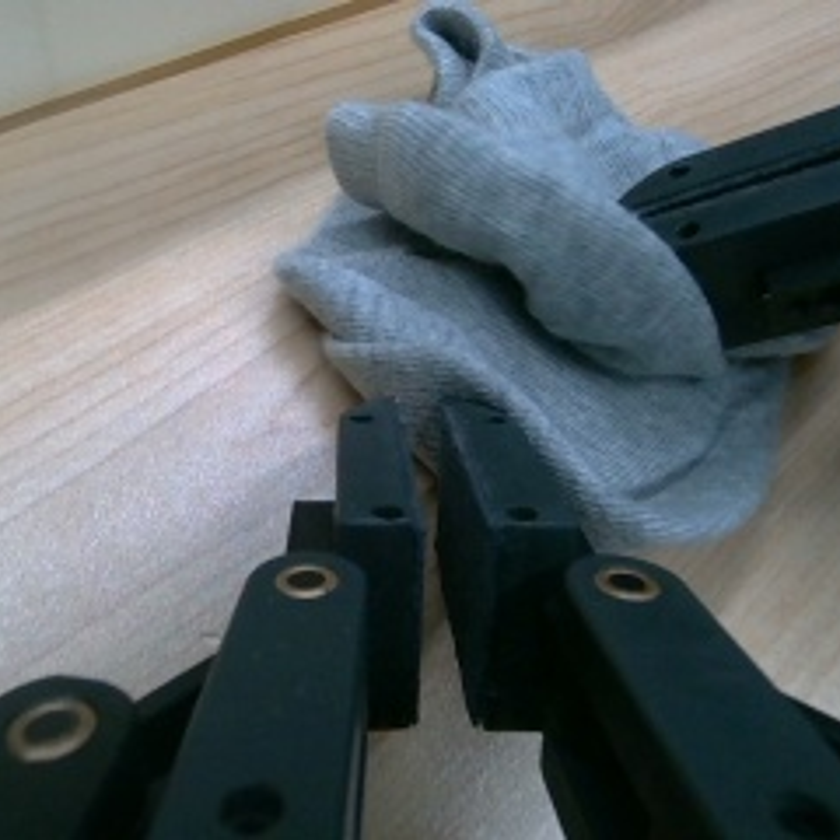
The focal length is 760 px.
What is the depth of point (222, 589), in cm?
10.5
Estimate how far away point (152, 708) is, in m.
0.062
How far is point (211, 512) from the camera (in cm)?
11.0
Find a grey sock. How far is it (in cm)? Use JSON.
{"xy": [533, 278], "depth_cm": 10.0}
